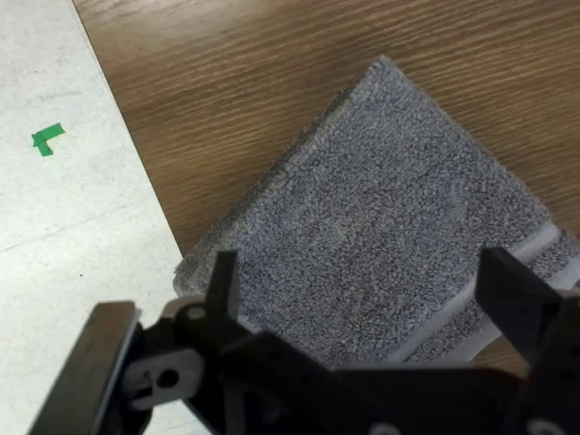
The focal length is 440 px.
The real-world distance between the surface at (450,161) and the towel located at (370,217) is approximately 5 centimeters.
The camera's distance to the towel located at (370,217) comes out to 24 centimeters.
The picture puts the surface at (322,348) at a depth of 25 centimeters.
In camera coordinates, the surface at (251,386) has a depth of 9 centimeters.
Straight-line distance, the surface at (225,243) to the surface at (251,386): 16 centimeters.
Looking through the camera, the surface at (61,239) is about 97 centimeters away.
The camera is separated from the surface at (258,248) by 24 centimeters.
As the crow flies, the surface at (258,248) to the surface at (322,348) is 7 centimeters.
